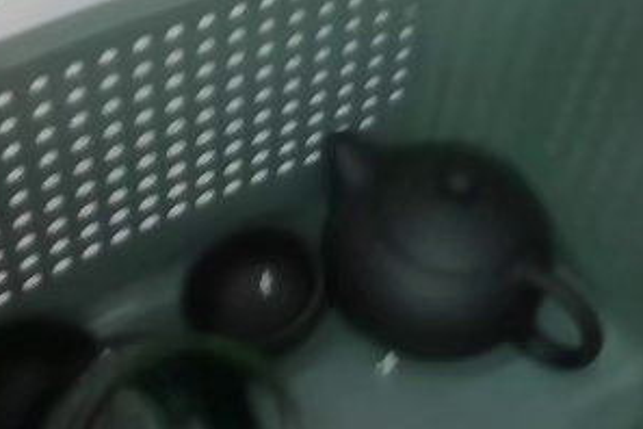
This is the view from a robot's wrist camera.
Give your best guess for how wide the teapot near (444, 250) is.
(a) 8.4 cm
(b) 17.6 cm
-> (a) 8.4 cm
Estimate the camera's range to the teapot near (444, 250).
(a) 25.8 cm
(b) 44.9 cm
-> (b) 44.9 cm
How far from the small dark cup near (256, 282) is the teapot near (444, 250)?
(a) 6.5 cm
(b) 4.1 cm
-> (a) 6.5 cm
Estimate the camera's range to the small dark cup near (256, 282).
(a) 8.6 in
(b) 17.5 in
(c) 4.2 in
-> (b) 17.5 in
